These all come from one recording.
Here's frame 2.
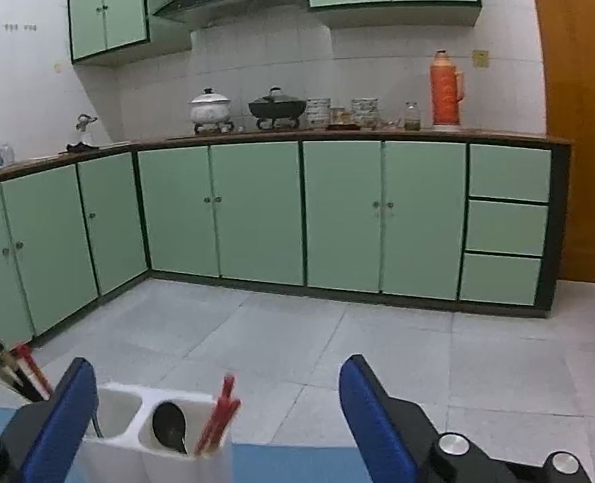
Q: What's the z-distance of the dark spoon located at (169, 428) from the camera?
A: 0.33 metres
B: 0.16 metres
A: A: 0.33 metres
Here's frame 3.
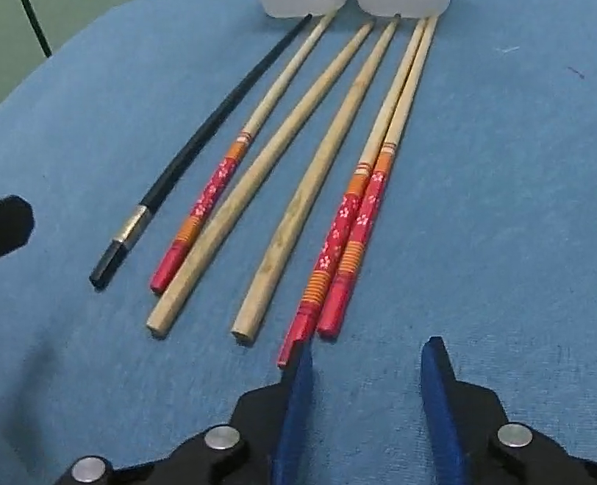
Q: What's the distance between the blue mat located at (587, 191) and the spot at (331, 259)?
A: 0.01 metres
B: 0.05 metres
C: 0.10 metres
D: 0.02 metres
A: C: 0.10 metres
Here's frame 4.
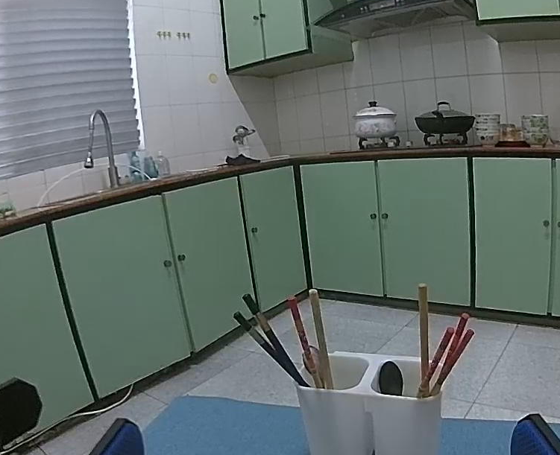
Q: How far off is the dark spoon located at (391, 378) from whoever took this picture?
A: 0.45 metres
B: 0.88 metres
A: A: 0.45 metres
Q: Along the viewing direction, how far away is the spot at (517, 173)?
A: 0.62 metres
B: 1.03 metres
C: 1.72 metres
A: C: 1.72 metres
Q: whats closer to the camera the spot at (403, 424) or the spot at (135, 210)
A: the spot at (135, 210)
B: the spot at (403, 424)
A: B: the spot at (403, 424)
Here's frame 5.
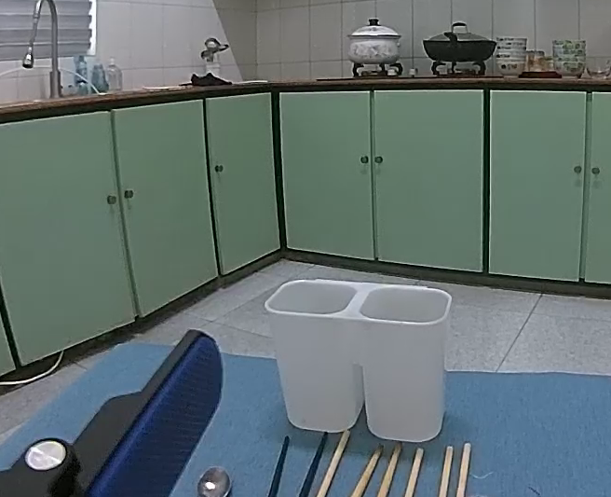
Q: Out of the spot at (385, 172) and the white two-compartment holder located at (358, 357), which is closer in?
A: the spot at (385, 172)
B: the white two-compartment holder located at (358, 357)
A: B: the white two-compartment holder located at (358, 357)
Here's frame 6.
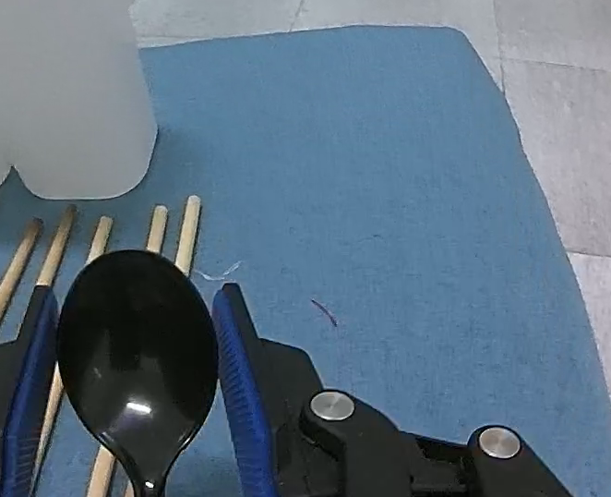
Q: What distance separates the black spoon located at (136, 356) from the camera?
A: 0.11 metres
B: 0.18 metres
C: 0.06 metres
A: A: 0.11 metres
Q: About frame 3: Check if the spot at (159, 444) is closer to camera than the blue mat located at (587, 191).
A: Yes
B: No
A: A: Yes
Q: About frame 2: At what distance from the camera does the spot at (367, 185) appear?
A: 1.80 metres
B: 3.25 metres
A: A: 1.80 metres
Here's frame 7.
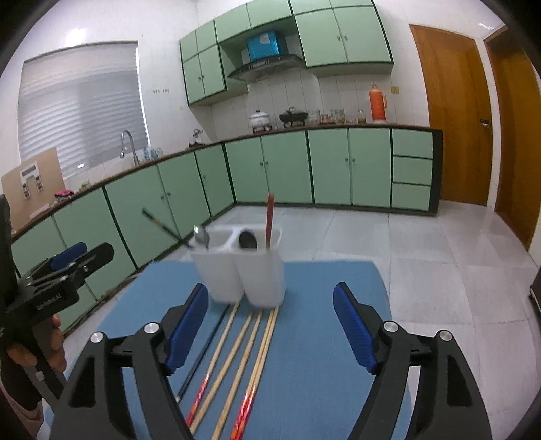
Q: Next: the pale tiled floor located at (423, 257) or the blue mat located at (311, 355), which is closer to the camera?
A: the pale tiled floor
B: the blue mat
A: B: the blue mat
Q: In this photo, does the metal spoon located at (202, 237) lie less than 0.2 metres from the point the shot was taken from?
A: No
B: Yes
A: A: No
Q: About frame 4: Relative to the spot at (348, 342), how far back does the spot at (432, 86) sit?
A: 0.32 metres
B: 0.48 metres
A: B: 0.48 metres
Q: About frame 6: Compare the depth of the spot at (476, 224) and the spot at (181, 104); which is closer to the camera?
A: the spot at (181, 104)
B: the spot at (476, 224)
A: B: the spot at (476, 224)
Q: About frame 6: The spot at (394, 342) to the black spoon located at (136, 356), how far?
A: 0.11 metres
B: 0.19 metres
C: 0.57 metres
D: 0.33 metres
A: A: 0.11 metres
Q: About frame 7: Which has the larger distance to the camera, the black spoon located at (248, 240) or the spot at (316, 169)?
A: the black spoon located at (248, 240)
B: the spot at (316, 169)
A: B: the spot at (316, 169)
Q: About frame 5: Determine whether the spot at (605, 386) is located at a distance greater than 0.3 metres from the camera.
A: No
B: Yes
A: B: Yes
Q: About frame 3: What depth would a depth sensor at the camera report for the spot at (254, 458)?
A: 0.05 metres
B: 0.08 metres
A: B: 0.08 metres
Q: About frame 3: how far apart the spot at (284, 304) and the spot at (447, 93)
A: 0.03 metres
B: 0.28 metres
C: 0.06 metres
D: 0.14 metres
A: D: 0.14 metres
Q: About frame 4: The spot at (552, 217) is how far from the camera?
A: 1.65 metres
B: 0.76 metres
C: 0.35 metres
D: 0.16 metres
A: A: 1.65 metres
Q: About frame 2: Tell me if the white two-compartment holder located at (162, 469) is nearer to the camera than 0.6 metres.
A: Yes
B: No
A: A: Yes
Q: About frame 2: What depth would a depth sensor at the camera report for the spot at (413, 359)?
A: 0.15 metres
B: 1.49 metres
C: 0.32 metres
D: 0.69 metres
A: B: 1.49 metres
